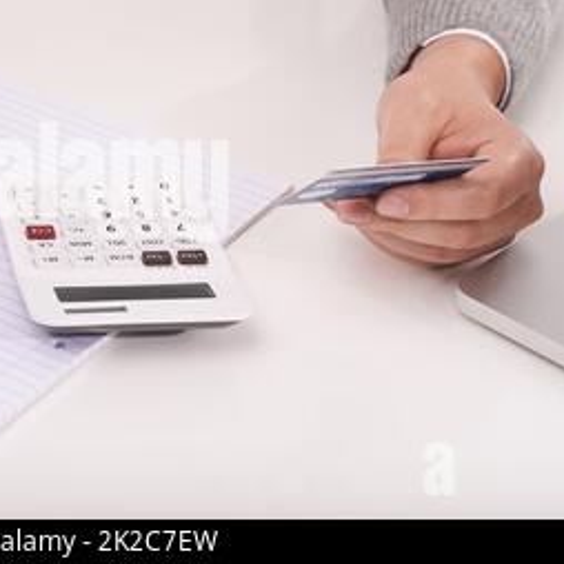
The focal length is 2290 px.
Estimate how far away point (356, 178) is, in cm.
92.3
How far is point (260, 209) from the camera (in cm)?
98.9
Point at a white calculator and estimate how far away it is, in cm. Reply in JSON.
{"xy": [118, 260], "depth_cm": 93.0}
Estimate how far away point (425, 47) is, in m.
1.064
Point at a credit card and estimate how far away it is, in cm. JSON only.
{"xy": [376, 180], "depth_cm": 93.3}
